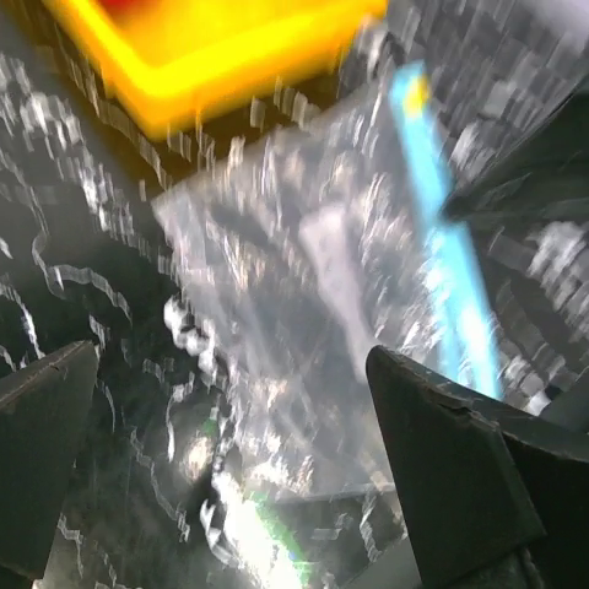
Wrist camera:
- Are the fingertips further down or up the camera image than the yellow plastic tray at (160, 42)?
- Down.
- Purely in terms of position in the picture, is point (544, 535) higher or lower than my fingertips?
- Lower.
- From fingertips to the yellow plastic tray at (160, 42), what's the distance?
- Approximately 361 millimeters.
